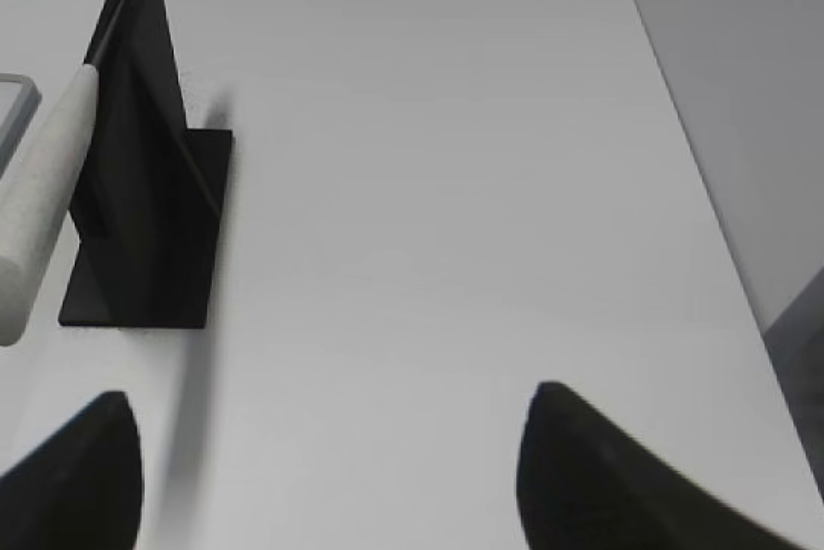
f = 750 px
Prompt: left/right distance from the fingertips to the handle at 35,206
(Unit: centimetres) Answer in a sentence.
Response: Measured sideways from the fingers, the position of the handle at 35,206 is 10.1 centimeters left.

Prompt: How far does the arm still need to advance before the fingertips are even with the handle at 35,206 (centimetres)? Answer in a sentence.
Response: Along the tool axis, the handle at 35,206 sits beyond the tool tip by 15.3 centimeters.

